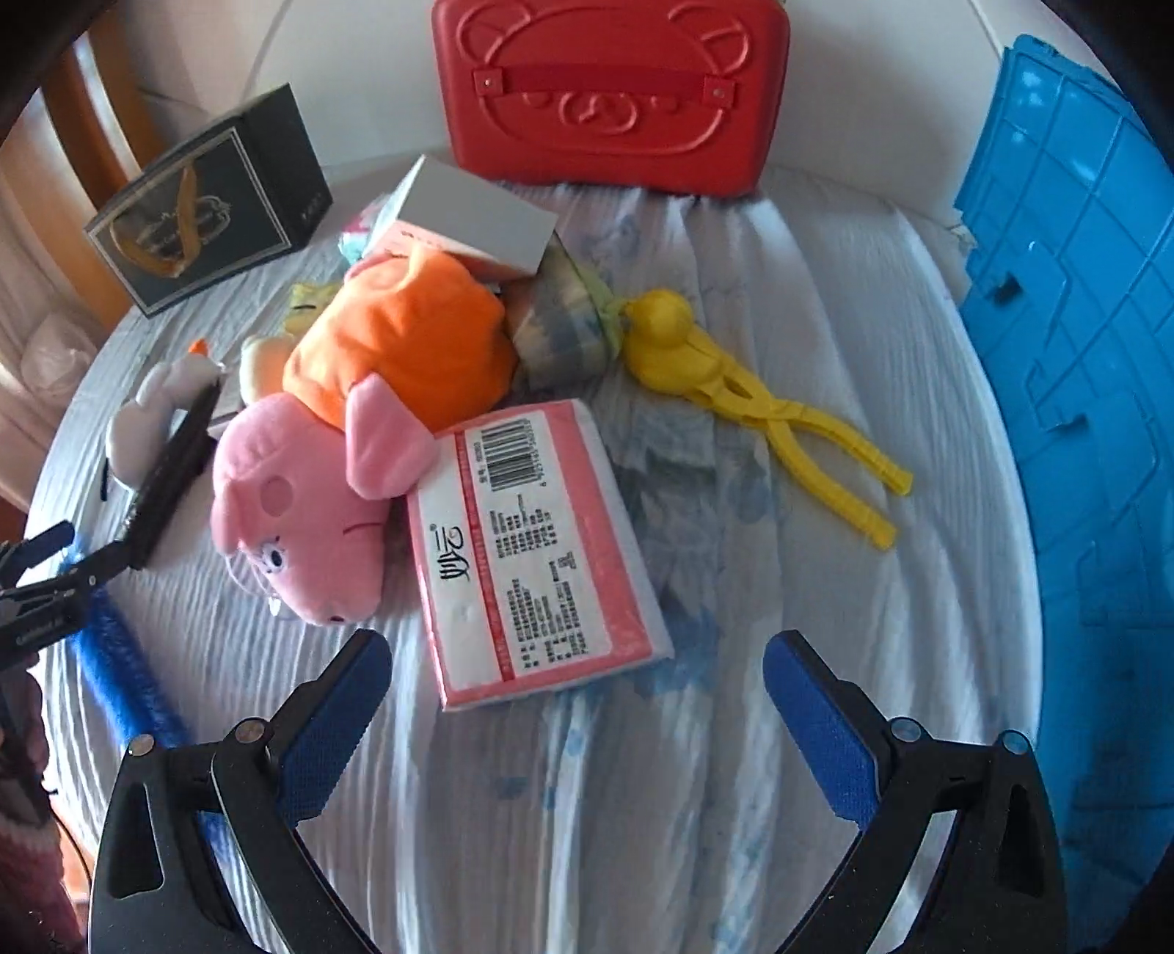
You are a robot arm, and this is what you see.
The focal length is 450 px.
Q: If someone at the camera is told to take the leftmost of the two, which do they pick, the pink tissue pack or the pink plush toy?
A: the pink plush toy
Q: Listing the pink tissue pack and the pink plush toy by position from left to right, someone accidentally reversed the order. Which ended up last, the pink tissue pack or the pink plush toy?
A: the pink plush toy
Q: Would the horizontal pixel coordinate of the centre be smaller than that of the small black box seen at <250, 180>?
A: no
